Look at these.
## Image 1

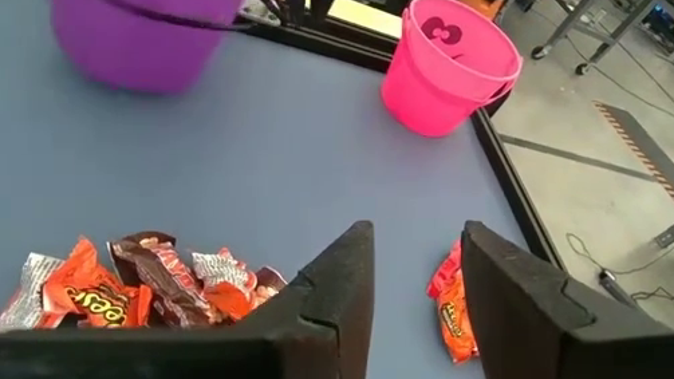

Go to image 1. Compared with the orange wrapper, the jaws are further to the right in the image.
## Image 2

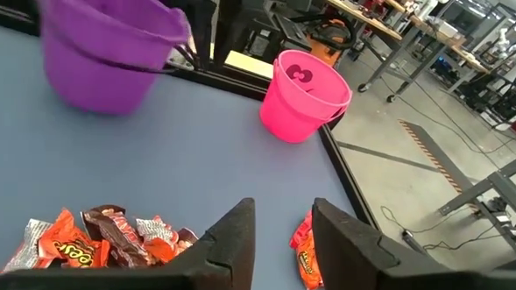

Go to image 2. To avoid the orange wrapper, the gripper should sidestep right.
